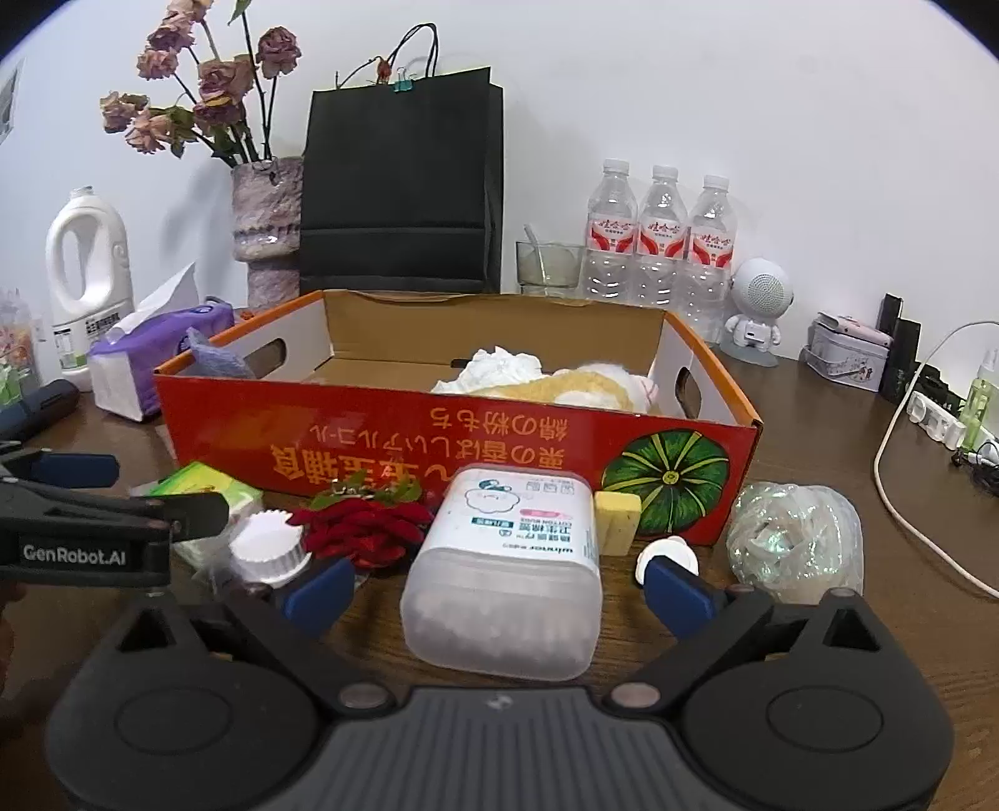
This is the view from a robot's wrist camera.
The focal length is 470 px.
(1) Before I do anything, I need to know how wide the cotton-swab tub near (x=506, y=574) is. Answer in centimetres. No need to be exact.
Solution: 6 centimetres
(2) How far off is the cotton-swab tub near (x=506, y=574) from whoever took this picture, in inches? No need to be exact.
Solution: 6 inches
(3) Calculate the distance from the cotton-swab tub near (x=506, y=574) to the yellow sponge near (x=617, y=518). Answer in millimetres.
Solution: 72 millimetres
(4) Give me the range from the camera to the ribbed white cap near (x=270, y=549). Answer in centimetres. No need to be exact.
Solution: 18 centimetres
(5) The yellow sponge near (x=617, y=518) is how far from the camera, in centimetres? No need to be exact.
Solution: 20 centimetres
